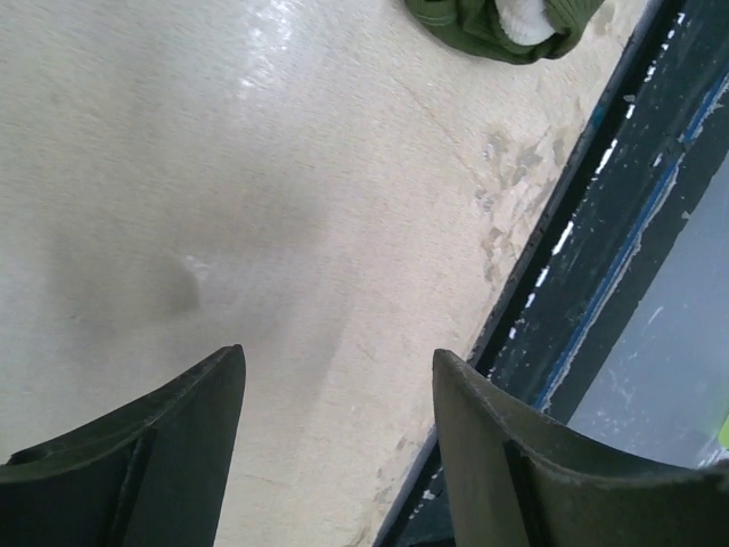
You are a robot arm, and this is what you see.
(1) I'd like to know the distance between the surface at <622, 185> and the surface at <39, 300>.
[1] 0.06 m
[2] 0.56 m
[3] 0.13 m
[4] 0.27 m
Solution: 4
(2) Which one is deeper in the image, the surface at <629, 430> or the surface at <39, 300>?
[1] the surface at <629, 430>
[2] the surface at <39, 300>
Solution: 1
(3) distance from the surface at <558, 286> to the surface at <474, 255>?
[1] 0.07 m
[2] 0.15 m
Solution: 1
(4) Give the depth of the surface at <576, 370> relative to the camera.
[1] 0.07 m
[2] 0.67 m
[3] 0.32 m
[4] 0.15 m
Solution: 3
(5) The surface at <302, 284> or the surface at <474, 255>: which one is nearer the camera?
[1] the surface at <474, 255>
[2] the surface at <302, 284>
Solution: 2
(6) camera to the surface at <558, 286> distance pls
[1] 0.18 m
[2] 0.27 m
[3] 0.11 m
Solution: 2
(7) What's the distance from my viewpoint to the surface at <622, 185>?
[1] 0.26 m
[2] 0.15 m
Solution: 1
